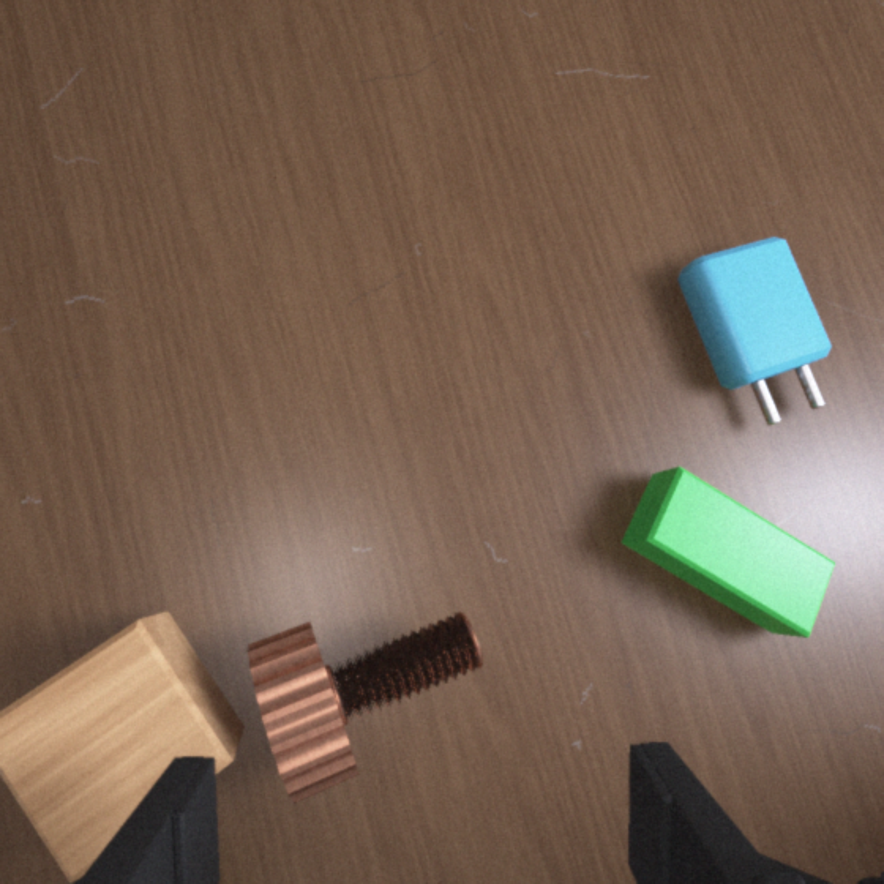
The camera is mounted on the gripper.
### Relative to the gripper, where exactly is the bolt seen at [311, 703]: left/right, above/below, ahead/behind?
Left 0.025 m, up 0.009 m and forward 0.025 m

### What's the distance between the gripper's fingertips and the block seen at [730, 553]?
Around 0.121 m

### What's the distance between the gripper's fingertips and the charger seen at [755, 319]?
Around 0.180 m

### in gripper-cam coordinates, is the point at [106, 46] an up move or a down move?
Up

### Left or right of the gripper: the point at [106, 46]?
Left

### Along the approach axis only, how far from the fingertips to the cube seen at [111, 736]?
Around 0.018 m

